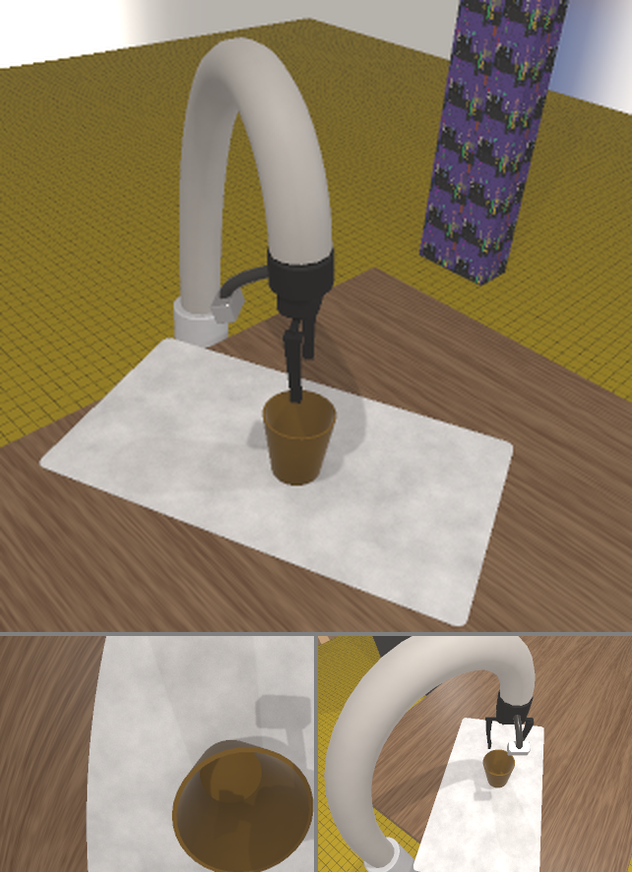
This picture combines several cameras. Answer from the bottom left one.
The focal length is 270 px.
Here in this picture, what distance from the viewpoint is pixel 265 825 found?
0.198 m

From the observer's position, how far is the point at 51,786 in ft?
0.928

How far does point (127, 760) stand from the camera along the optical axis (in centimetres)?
26.1

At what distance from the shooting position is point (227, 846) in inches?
7.58

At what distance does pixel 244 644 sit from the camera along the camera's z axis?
0.217 meters

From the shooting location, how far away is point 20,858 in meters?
0.321

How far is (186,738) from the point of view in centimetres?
24.6

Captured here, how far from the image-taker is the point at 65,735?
26.6 cm

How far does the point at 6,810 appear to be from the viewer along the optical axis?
0.998ft
